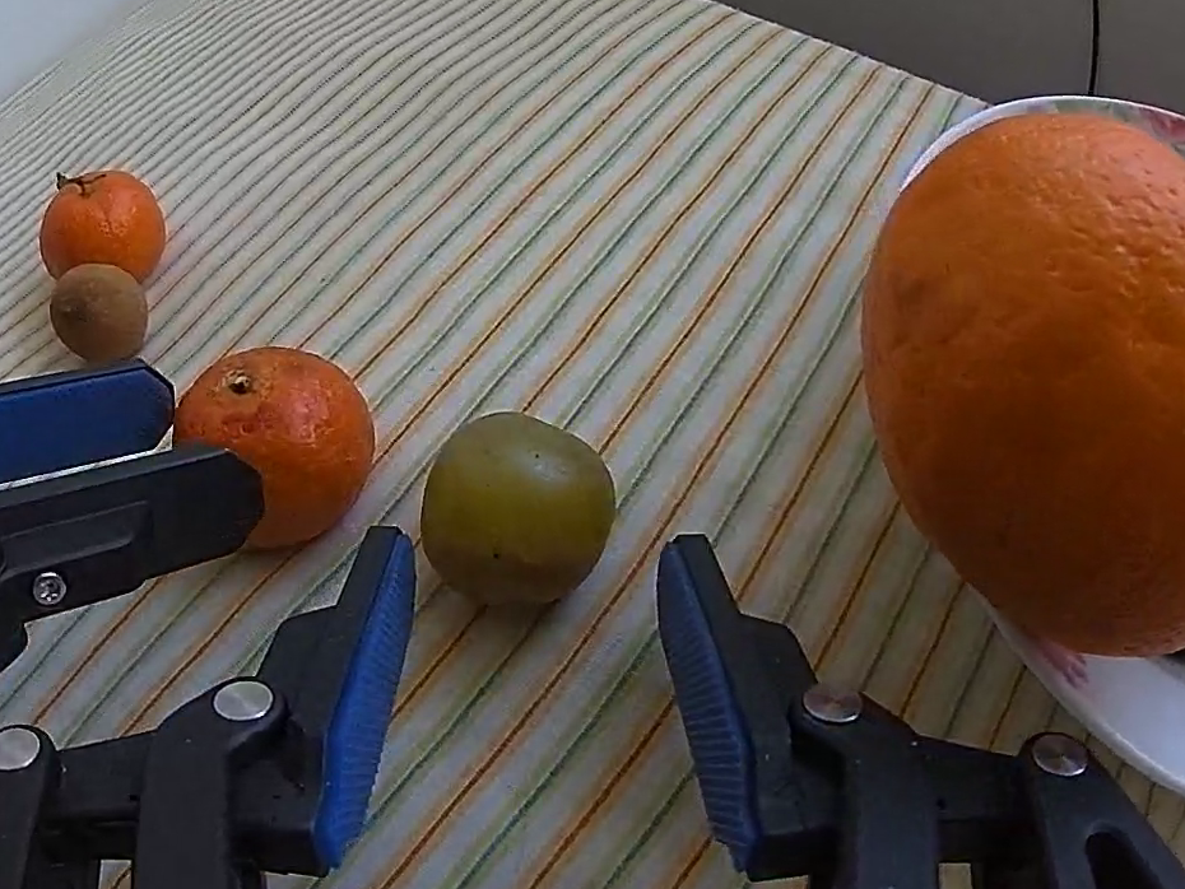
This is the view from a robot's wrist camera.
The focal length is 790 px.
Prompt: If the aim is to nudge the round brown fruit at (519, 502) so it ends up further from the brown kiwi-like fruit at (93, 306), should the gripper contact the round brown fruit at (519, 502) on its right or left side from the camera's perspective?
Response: left

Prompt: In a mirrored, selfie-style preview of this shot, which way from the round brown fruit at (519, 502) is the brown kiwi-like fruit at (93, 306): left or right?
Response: right

